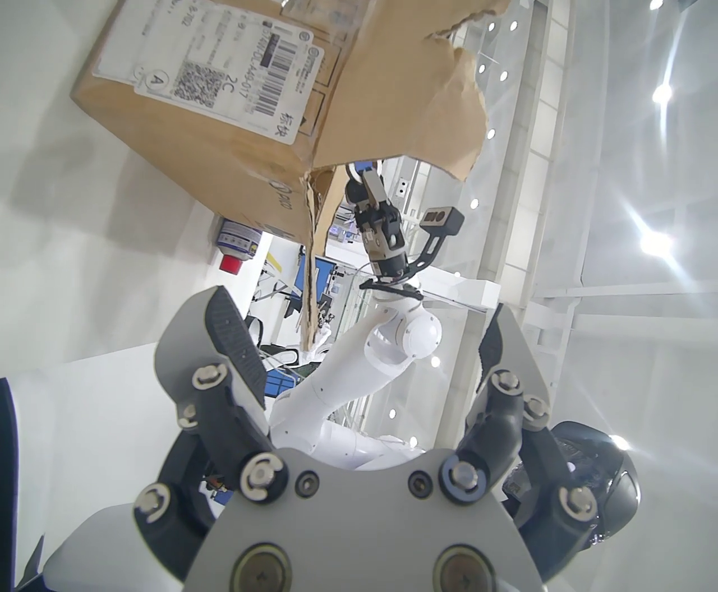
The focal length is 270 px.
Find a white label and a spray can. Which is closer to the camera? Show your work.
White label: at (243, 68), depth ≈ 16.3 cm
Spray can: at (238, 241), depth ≈ 44.9 cm
Comparison: 16.3 < 44.9
Answer: white label
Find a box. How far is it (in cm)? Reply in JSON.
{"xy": [390, 89], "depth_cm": 14.4}
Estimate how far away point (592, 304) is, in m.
4.293
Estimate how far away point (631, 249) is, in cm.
378.4
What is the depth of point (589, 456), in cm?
43.9
